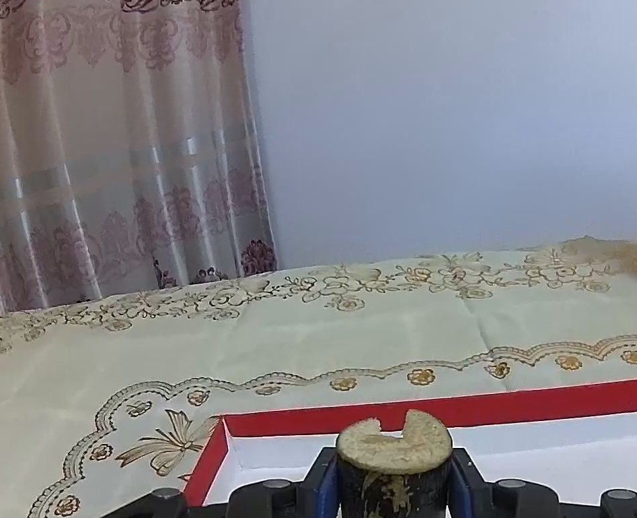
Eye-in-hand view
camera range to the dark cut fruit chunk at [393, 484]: 0.108 m
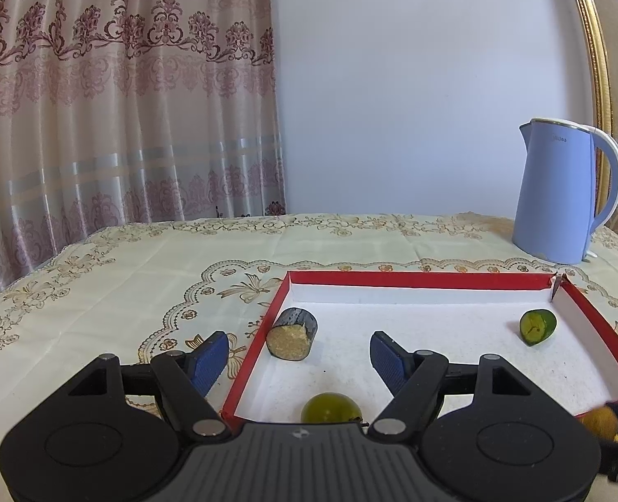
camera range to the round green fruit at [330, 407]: 0.151 m
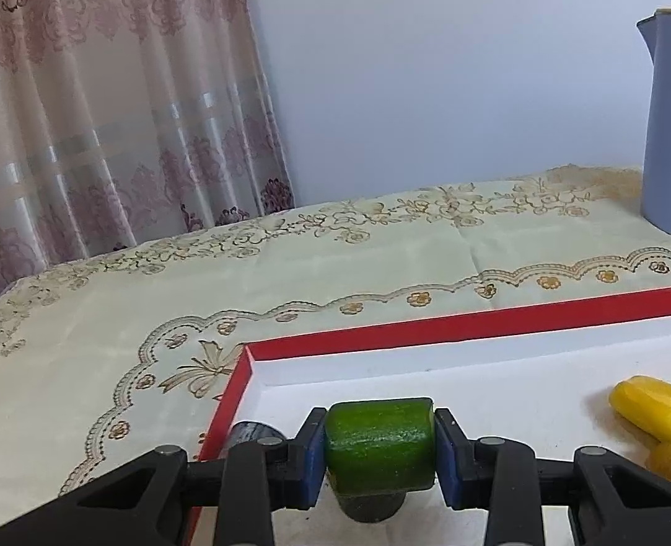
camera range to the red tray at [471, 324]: 0.261 m
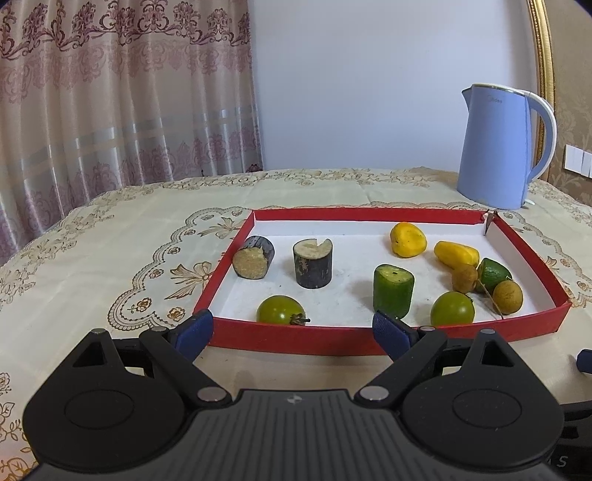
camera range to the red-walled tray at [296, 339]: 0.169 m
